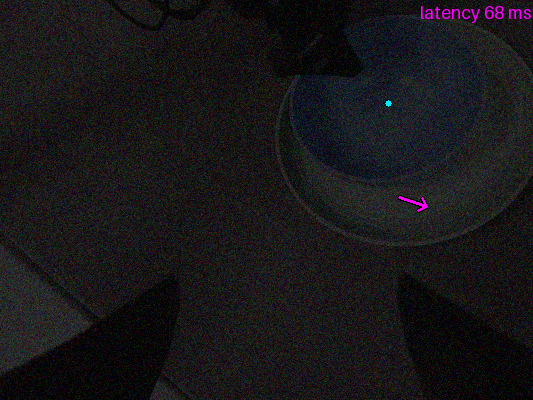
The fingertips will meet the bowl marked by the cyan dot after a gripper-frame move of 3 in right, 1 in up and 10 in forward.
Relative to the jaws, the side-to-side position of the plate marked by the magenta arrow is 4 in right.
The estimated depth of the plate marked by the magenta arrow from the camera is 12 in.
